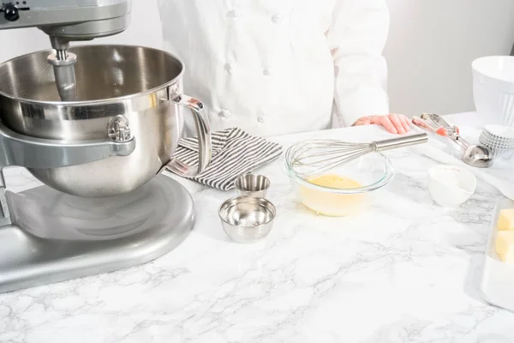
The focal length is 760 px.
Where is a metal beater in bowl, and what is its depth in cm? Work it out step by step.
Pixel: (338, 153)
Opposite edges: (287, 163), (427, 137)
Span in pixels = sqrt((427 - 287)^2 + (163 - 137)^2) = 142 px
True span ≈ 22.5 cm
Distance from the camera = focal length * true span / span in pixels = 760 * 22.5 / 142 = 120.4 cm
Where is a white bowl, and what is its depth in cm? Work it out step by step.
Pixel: (451, 185)
Opposite edges: (428, 183), (475, 187)
Span in pixels = sqrt((475 - 428)^2 + (187 - 183)^2) = 47 px
True span ≈ 7.2 cm
Distance from the camera = focal length * true span / span in pixels = 760 * 7.2 / 47 = 116.4 cm
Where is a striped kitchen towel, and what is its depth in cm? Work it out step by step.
Pixel: (229, 156)
Opposite edges: (174, 156), (281, 149)
Span in pixels = sqrt((281 - 174)^2 + (156 - 149)^2) = 107 px
True span ≈ 17.6 cm
Distance from the camera = focal length * true span / span in pixels = 760 * 17.6 / 107 = 125.0 cm
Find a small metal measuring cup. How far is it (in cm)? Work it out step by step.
Pixel: (247, 218)
Opposite edges: (220, 219), (274, 218)
Span in pixels = sqrt((274 - 220)^2 + (219 - 218)^2) = 54 px
True span ≈ 7.8 cm
Distance from the camera = focal length * true span / span in pixels = 760 * 7.8 / 54 = 109.8 cm
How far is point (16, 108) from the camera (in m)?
0.954
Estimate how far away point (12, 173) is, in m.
1.192
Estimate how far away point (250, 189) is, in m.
1.157
